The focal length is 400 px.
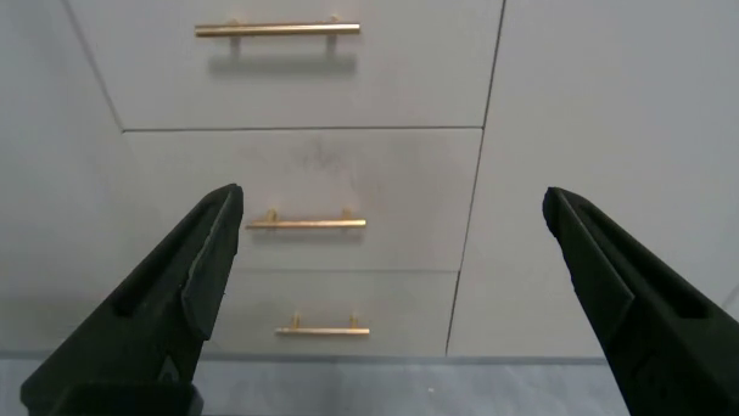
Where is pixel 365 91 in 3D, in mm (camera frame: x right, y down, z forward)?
(-4, -119, 406)

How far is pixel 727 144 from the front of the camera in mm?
458

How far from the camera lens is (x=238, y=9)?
1.155ft

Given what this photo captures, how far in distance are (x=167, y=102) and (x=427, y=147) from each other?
28.0 centimetres

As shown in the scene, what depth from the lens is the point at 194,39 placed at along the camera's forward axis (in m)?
0.367

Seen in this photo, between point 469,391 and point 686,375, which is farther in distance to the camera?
point 469,391

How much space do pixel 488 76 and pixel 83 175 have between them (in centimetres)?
47.7

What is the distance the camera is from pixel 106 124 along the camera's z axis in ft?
1.389

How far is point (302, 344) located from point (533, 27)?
2.034 ft

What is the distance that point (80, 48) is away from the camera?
1.214 feet

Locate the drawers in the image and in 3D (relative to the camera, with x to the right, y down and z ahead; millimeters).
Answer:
[301, 80], at (-68, -127, 396)

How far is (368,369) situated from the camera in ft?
2.425

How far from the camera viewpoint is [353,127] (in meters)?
0.433

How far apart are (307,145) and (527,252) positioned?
344 millimetres

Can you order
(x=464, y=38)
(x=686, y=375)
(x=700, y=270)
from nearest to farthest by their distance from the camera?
(x=686, y=375) → (x=464, y=38) → (x=700, y=270)

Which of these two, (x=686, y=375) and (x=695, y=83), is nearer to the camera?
(x=686, y=375)

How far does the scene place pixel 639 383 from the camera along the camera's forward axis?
0.271 ft

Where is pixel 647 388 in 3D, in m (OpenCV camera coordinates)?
(0.056, 0.037, 0.081)
